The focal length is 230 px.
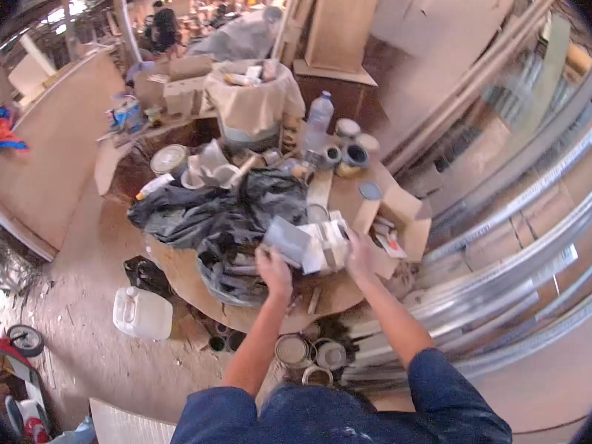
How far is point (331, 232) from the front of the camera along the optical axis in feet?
2.302

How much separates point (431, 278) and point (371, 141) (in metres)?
0.691

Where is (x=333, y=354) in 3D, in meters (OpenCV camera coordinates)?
(0.205, 0.731, 1.091)

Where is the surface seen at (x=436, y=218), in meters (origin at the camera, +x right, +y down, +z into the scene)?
(0.730, -0.017, 1.018)

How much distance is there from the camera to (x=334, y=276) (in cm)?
74.8

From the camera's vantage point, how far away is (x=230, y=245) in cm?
63.2

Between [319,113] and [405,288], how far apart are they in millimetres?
880

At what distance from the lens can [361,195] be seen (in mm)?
938

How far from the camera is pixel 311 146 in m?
0.890

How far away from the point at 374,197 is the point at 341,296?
1.506 feet

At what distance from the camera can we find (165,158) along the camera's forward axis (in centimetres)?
73.5

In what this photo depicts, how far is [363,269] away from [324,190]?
1.597ft

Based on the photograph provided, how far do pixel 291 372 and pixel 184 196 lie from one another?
108.3cm

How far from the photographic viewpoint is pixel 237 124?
735 millimetres

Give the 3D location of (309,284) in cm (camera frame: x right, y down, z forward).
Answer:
(4.6, 20.6, 72.9)

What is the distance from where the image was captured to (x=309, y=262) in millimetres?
649

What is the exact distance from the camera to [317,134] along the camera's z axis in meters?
0.903

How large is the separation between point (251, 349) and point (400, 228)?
0.650m

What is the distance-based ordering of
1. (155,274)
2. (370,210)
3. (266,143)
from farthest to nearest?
(155,274) > (266,143) > (370,210)

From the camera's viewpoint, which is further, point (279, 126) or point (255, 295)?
point (279, 126)

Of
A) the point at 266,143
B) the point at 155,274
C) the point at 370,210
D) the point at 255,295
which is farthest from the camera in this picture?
the point at 155,274

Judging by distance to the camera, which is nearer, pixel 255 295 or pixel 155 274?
pixel 255 295
